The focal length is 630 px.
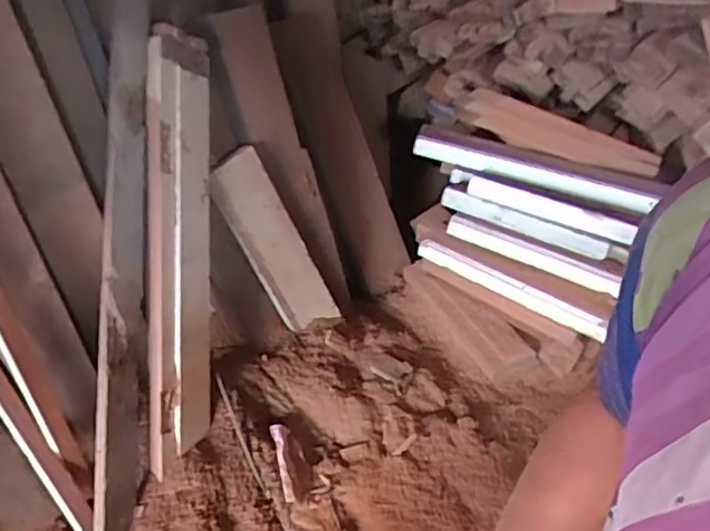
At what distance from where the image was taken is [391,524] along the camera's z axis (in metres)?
1.305

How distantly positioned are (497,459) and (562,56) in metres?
1.034

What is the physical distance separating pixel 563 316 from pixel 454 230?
330 millimetres

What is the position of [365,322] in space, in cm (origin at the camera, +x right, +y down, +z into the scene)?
(2.7, 14.9, 162.0)

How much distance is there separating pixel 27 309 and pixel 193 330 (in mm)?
342

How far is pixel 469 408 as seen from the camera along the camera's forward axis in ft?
4.966

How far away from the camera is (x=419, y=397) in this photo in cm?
150.1

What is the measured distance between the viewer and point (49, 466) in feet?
3.579

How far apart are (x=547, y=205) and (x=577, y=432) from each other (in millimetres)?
1190

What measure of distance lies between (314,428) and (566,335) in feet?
2.057

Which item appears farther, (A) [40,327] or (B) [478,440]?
(B) [478,440]

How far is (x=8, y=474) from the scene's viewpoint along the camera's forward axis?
3.425 ft

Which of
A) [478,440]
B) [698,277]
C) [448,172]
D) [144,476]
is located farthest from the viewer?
[448,172]

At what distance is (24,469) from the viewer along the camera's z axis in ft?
3.472

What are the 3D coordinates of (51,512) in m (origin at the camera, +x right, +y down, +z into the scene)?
(-0.523, 0.426, 1.079)

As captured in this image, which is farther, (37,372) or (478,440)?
(478,440)

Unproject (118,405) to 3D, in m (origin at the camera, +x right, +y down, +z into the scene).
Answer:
(-0.417, 0.247, 1.104)

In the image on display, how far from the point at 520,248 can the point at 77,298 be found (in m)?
1.003

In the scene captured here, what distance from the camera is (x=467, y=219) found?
157.4 centimetres

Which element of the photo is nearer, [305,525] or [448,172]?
[305,525]

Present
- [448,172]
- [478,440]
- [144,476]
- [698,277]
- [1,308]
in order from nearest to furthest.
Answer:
[698,277], [1,308], [144,476], [478,440], [448,172]

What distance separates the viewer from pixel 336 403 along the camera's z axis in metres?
1.418

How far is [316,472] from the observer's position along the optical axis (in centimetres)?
129.7
